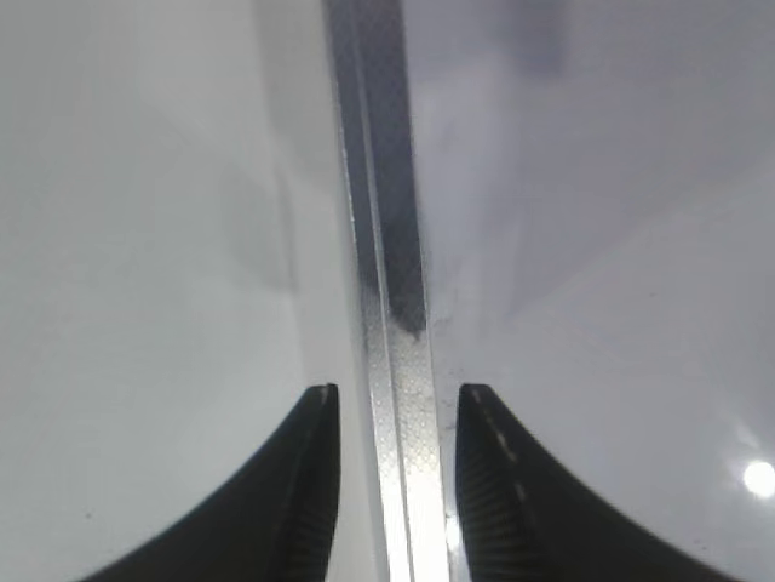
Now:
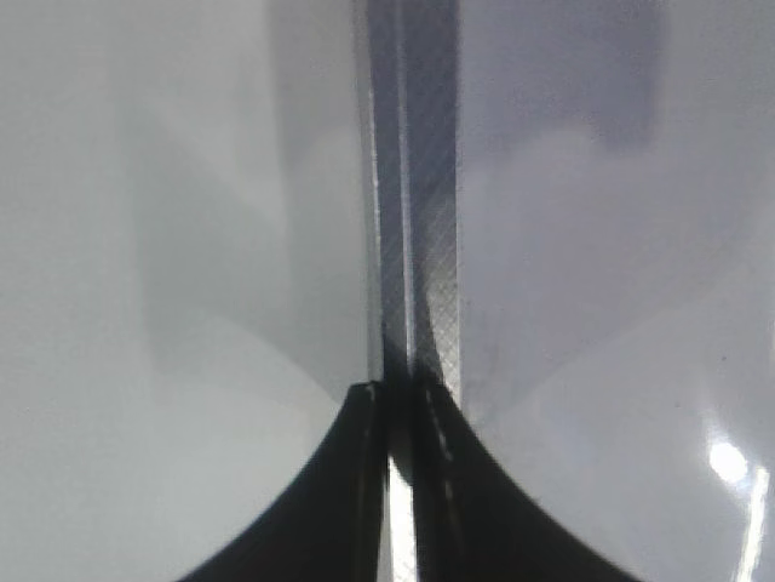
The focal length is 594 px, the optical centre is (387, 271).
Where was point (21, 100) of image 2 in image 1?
[83, 102]
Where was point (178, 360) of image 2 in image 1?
[200, 303]
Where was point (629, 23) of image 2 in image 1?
[538, 31]
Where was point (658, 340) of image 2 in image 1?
[583, 282]
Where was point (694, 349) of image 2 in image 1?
[615, 290]
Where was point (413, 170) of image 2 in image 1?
[377, 147]
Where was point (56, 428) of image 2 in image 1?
[106, 359]
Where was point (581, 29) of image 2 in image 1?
[499, 37]
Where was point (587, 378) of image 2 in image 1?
[528, 315]
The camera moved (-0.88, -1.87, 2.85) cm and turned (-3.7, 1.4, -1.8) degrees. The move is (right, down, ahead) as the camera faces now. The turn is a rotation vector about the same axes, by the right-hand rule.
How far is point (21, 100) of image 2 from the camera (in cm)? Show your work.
Same point in image 1: (83, 102)
Lens distortion: small
With the camera's turn undone = (83, 102) rotated by (3.7, -1.4, 1.8) degrees = (64, 47)
Shift in y = 47 - 100 = -53 px
Pixels from centre = 47 - 271 = -224 px
Depth = (focal length * move down - pixels from centre * move ahead) / shift = (594 * (-1.87) - (-224) * 2.85) / (-53) = (-1110.78 - (-638.4)) / (-53) = -472.38 / (-53) = 8.9 cm
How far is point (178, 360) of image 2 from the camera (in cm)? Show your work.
Same point in image 1: (200, 303)
Lens distortion: small
With the camera's turn undone = (200, 303) rotated by (3.7, -1.4, 1.8) degrees = (184, 259)
Shift in y = 259 - 360 = -101 px
Pixels from centre = 259 - 271 = -12 px
Depth = (focal length * move down - pixels from centre * move ahead) / shift = (594 * (-1.87) - (-12) * 2.85) / (-101) = (-1110.78 - (-34.2)) / (-101) = -1076.58 / (-101) = 10.7 cm
